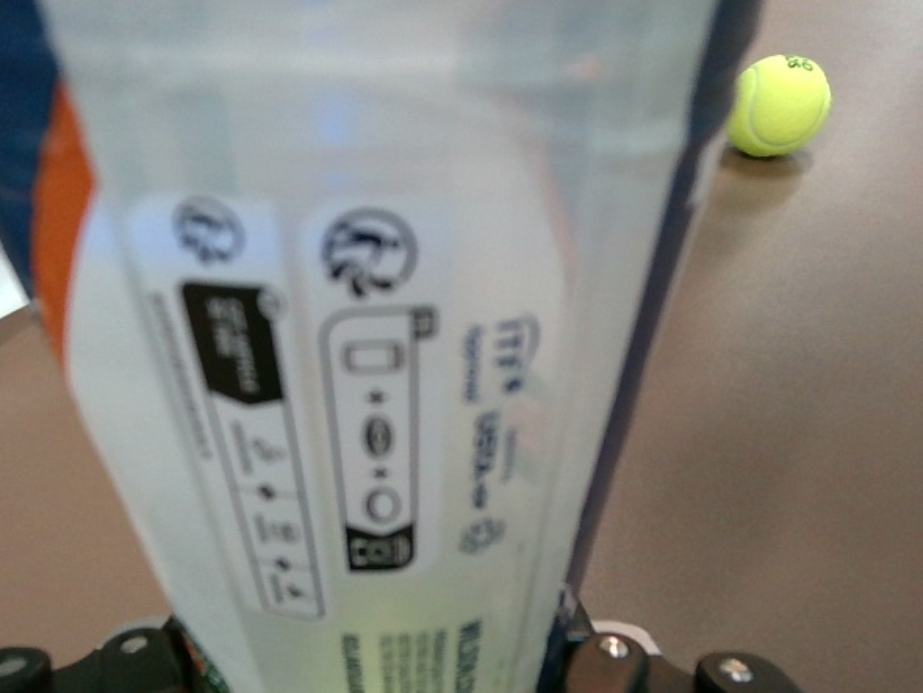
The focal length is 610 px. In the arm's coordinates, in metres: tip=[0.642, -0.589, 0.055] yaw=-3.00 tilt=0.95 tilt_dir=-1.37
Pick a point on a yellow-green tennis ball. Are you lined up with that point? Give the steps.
Yellow-green tennis ball: pixel (782, 93)
Spot straight below the gripper: (412, 686)
Gap right in the picture ≈ 0.250 m
Gap up in the picture ≈ 0.333 m
Picture right, in the arm's axes = (cos(yaw), sin(yaw)) = (cos(-3.00), sin(-3.00)) = (-0.990, -0.141)
Picture up, in the arm's axes = (-sin(yaw), cos(yaw)) = (0.141, -0.990)
Move = gap right * picture right + gap up * picture up = 0.250 * (-0.990, -0.141) + 0.333 * (0.141, -0.990) = (-0.201, -0.365) m
Goal = tip + move = (0.642, -0.589) + (-0.201, -0.365) = (0.441, -0.954) m
Distance to move = sqrt((-0.201)^2 + (-0.365)^2) = 0.417 m
Lined up (within 0.02 m)? 0.417 >= 0.02, so no
